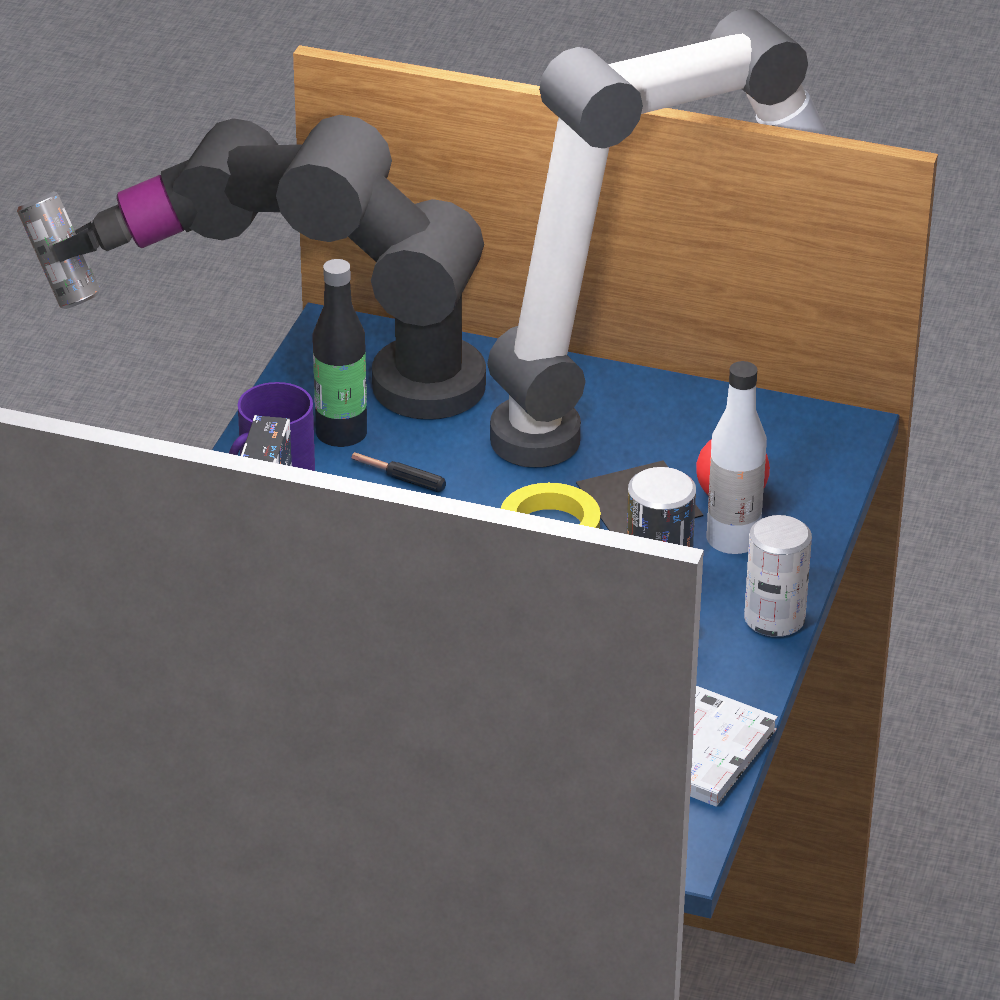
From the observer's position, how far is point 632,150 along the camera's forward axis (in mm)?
3861

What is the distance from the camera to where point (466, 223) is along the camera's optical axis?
3.878 meters

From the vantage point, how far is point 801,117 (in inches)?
150.93

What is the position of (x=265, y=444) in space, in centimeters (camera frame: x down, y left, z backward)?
(-6.0, 25.2, -360.7)

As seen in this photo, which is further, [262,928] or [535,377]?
[535,377]

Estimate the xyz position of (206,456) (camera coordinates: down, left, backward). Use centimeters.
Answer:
(-3.8, 25.7, -294.2)

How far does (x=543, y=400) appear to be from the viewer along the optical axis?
12.503 feet

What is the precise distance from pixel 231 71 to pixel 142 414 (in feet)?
3.614

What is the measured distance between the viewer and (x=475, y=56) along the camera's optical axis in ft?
21.050

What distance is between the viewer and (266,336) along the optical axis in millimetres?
5675

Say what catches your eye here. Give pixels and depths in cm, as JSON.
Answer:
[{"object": "screwdriver", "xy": [405, 473], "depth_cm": 383.1}]

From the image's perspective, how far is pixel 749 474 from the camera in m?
3.676

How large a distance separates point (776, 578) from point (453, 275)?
0.542 meters

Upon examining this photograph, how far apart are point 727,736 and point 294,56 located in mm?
1009

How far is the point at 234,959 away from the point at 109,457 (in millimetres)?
604

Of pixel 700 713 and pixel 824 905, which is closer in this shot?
pixel 700 713

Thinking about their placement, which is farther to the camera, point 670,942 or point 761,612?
point 761,612

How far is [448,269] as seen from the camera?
3.813 meters
